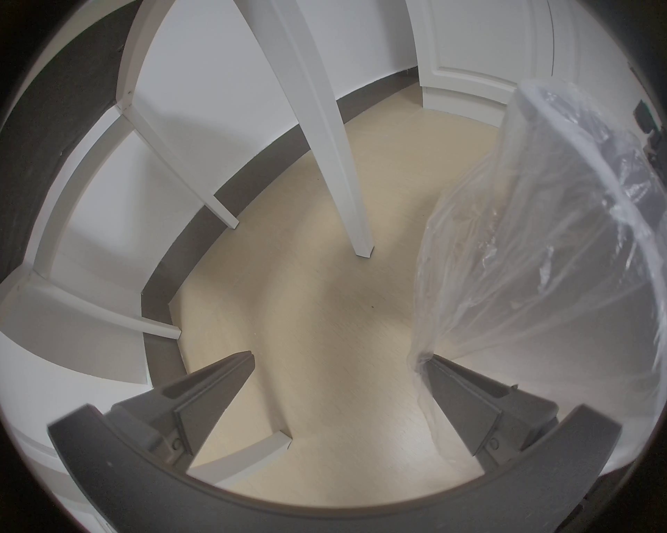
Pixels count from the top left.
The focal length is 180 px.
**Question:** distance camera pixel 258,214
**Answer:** about 44.0 cm

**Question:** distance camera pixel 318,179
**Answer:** about 43.1 cm

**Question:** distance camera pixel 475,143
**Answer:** about 33.9 cm

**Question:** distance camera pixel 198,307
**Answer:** about 36.6 cm

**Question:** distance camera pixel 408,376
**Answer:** about 19.7 cm

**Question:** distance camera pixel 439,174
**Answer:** about 32.6 cm

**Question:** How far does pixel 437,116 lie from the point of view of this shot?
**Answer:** about 43.8 cm

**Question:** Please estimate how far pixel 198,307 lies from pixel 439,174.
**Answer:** about 63.1 cm

